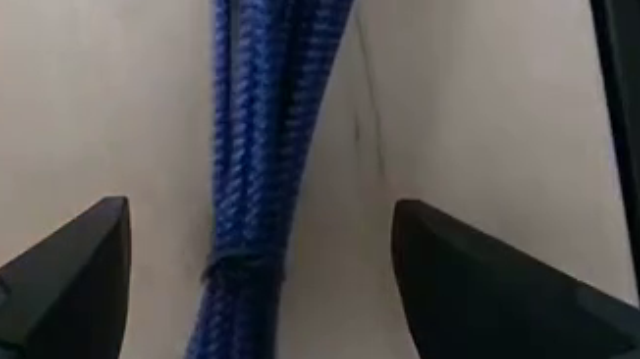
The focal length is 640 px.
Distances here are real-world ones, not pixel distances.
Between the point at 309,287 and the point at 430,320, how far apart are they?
0.040 meters

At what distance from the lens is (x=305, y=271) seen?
13.4cm

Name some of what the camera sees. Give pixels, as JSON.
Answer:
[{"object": "dark blue USB-C cable", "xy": [287, 57]}]

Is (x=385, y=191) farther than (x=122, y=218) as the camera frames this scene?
Yes

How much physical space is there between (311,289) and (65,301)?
0.230ft

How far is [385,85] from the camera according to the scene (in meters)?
0.133

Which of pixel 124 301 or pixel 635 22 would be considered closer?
pixel 124 301

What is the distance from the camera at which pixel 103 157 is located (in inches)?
4.87

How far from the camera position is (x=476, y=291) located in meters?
0.085

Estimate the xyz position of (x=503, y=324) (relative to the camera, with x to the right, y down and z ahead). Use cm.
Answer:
(2.1, 1.7, 7.9)

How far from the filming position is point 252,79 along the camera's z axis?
109mm

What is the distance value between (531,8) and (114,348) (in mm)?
105

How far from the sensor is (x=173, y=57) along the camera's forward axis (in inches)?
4.93

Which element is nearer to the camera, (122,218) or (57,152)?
(122,218)

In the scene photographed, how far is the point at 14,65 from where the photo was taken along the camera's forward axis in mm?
117

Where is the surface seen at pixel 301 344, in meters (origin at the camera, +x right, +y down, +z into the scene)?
(-0.004, 0.033, 0.133)

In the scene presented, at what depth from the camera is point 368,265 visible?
0.441ft
